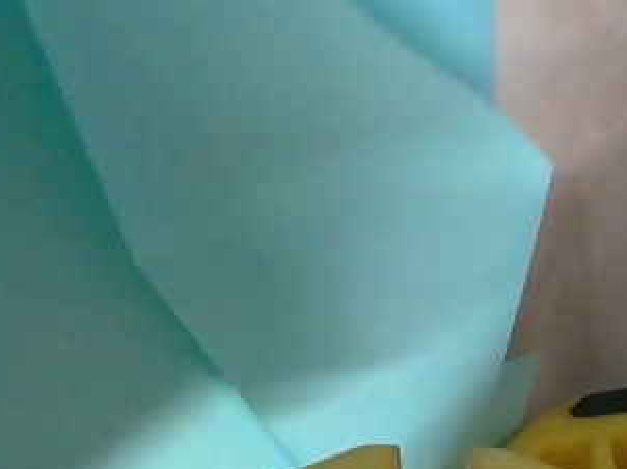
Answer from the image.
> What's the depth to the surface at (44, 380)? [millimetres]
Approx. 93 millimetres
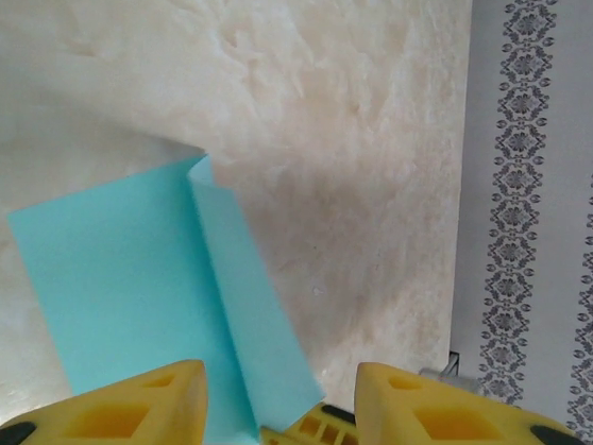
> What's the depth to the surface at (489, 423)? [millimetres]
Approx. 67 millimetres
